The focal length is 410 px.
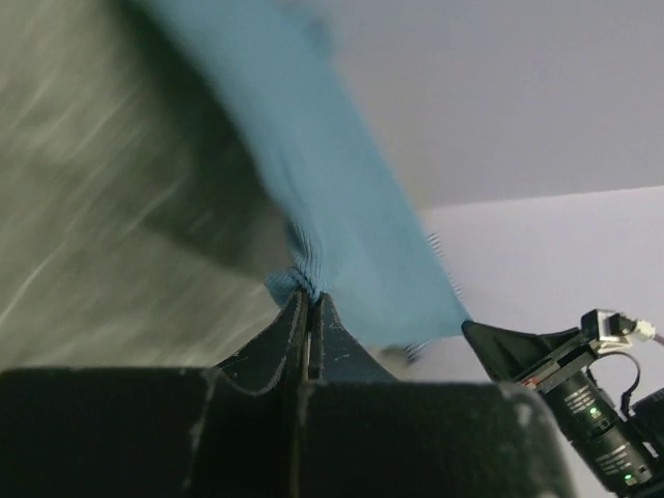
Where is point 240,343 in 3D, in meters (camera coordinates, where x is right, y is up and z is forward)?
(-0.098, -0.100, 0.441)

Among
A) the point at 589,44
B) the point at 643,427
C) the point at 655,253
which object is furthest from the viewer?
the point at 655,253

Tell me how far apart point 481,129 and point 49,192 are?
1.984 ft

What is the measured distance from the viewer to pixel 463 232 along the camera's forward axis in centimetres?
91.6

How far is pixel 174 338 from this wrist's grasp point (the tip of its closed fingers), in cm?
26.7

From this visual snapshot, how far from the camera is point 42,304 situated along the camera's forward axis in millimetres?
278

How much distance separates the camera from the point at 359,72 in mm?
570

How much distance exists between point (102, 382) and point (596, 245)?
0.907m

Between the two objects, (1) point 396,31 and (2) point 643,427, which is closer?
(2) point 643,427

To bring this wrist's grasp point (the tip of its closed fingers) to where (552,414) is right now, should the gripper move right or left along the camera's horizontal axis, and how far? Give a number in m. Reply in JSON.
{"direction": "right", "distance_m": 0.233}

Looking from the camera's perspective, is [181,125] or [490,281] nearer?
[181,125]

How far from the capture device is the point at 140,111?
35.1 centimetres

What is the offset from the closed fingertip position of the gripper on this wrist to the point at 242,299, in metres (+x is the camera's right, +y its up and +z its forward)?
(-0.091, -0.035, 0.299)

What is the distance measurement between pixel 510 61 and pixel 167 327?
52.1 centimetres

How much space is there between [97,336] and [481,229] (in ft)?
2.587

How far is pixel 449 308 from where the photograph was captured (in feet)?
1.511

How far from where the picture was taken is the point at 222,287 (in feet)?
1.394

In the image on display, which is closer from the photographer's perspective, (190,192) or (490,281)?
(190,192)

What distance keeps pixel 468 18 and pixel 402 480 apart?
21.73 inches

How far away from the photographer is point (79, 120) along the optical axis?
30.7 centimetres

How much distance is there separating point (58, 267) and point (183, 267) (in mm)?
110

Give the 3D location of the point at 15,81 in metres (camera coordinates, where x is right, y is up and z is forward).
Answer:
(-0.214, 0.115, 0.272)

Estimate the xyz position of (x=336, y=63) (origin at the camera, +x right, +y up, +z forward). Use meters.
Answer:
(0.009, 0.260, 0.559)

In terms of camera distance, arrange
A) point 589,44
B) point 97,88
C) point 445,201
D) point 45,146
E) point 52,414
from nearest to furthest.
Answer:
1. point 52,414
2. point 45,146
3. point 97,88
4. point 589,44
5. point 445,201

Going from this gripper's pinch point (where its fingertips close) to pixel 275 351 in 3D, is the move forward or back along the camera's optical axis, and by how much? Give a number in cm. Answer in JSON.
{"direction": "back", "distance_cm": 6.0}

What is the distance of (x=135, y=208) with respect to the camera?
0.344 metres

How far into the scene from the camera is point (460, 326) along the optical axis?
0.463 m
